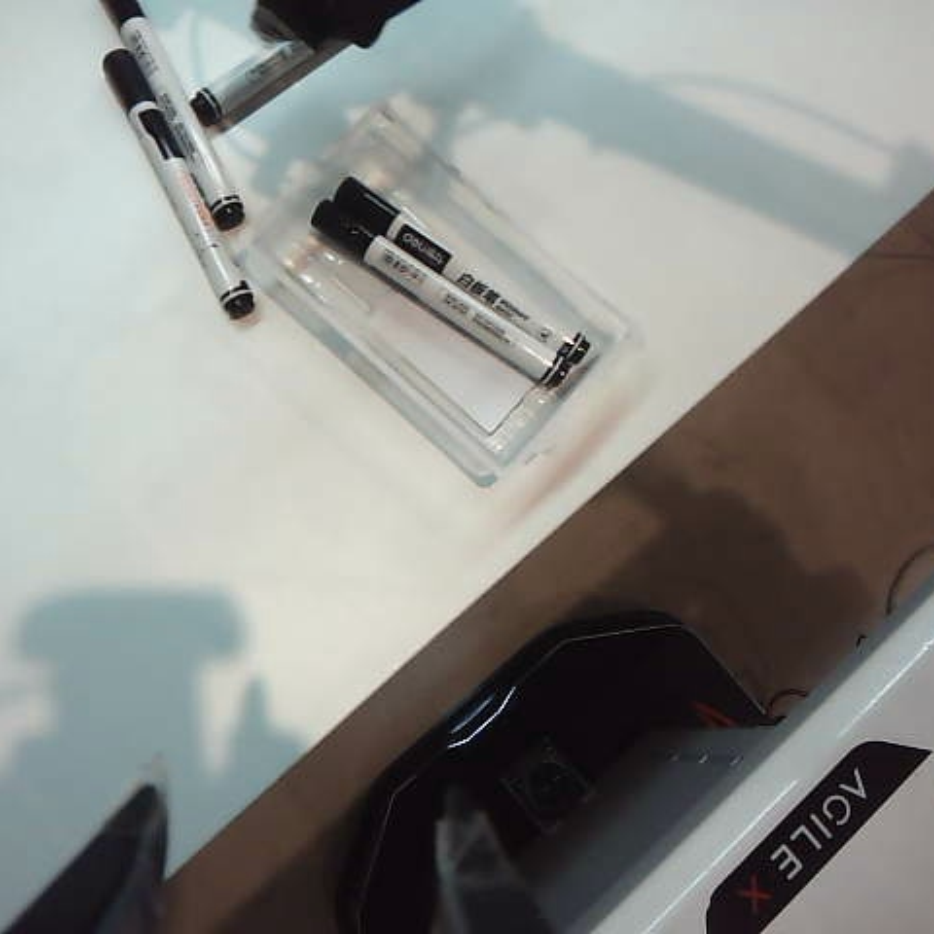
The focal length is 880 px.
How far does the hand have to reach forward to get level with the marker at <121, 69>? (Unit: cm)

40.7 cm

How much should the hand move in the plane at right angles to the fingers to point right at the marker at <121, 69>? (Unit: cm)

12.4 cm left and 4.0 cm up

